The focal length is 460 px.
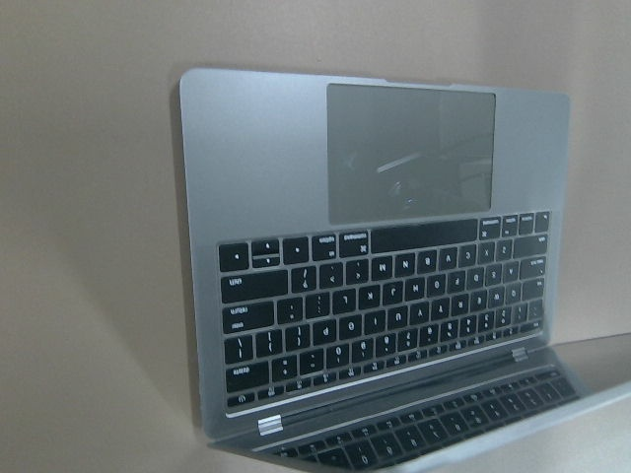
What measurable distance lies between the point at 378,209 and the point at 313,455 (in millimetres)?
158

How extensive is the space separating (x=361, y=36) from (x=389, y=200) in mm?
104

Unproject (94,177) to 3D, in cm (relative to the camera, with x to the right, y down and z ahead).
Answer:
(-11.2, -3.1, 23.2)

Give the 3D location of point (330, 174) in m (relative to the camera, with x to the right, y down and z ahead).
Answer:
(0.009, -0.039, 0.281)

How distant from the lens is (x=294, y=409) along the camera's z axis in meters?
0.30

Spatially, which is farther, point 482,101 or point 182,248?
point 482,101

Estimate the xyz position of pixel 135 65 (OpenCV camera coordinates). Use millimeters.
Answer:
(-91, -88, 232)

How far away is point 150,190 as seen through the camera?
0.24 meters

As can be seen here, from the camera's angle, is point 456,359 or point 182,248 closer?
point 182,248

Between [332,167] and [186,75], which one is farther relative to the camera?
[332,167]

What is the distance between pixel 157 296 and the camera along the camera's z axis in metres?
0.26

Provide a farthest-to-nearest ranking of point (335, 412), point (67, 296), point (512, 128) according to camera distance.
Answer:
point (512, 128) > point (335, 412) > point (67, 296)

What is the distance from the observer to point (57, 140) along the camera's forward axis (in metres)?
0.22

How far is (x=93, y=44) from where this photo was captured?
22.3 cm

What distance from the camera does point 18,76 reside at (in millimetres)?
212

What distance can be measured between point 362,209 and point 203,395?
0.487ft

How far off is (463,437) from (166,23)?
31.1 centimetres

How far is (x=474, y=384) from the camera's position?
350mm

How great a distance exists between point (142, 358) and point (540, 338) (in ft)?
1.06

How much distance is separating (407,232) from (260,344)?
0.12 m

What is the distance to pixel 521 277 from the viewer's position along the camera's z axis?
14.60 inches

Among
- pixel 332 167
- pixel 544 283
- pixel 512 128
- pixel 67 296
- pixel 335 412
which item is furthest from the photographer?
pixel 544 283

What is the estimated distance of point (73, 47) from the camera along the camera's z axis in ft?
0.72
